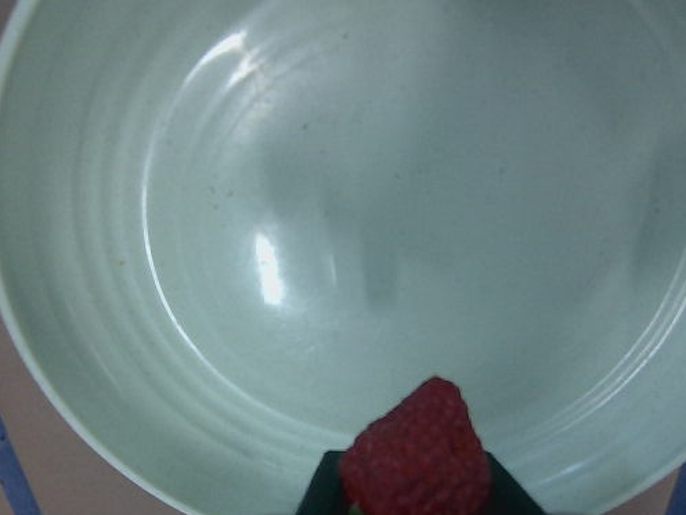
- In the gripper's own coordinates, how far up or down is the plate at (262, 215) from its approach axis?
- Up 2.6 in
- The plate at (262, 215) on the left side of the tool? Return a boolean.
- True
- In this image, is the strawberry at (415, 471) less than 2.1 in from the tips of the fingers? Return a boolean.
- True
